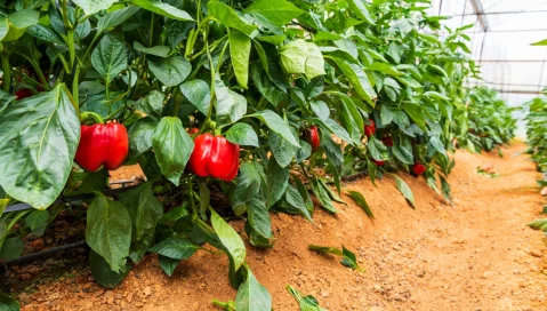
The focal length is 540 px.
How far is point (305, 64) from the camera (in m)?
0.931
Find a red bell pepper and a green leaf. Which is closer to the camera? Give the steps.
Red bell pepper: pixel (103, 146), depth: about 80.9 cm
Green leaf: pixel (142, 217), depth: about 92.1 cm
Depths: 80.9 < 92.1
Answer: red bell pepper
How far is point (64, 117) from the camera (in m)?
0.745
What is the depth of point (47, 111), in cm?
73.8
